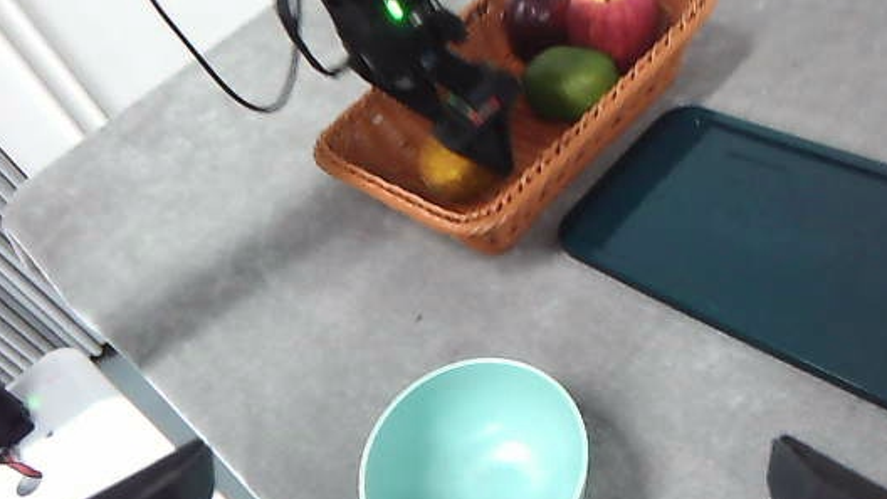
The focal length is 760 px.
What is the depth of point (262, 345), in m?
0.543
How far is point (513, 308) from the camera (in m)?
0.508
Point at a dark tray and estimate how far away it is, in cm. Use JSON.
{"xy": [864, 269], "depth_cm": 45.5}
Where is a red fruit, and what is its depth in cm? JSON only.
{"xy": [614, 14], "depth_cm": 56.2}
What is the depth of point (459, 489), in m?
0.427
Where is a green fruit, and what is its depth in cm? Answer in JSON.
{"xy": [565, 79], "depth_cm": 55.5}
